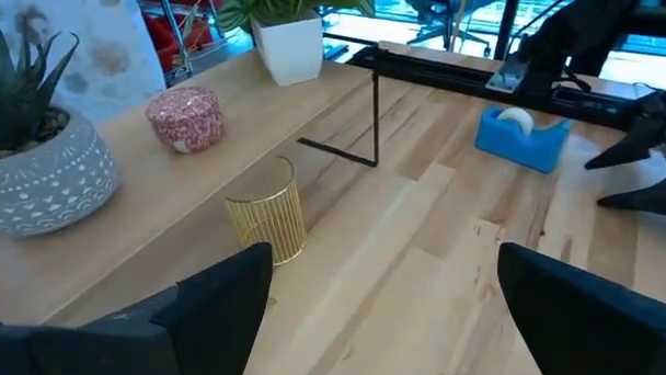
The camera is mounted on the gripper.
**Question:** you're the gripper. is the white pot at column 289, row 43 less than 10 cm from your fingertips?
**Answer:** no

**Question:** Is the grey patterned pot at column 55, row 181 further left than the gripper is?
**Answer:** yes

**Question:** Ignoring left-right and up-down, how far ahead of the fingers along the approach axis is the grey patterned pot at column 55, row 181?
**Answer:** 12.2 cm

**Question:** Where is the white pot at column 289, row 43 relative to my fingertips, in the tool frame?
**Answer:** 7.1 cm left / 8.4 cm up / 31.9 cm forward

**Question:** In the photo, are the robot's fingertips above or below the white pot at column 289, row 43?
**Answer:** below

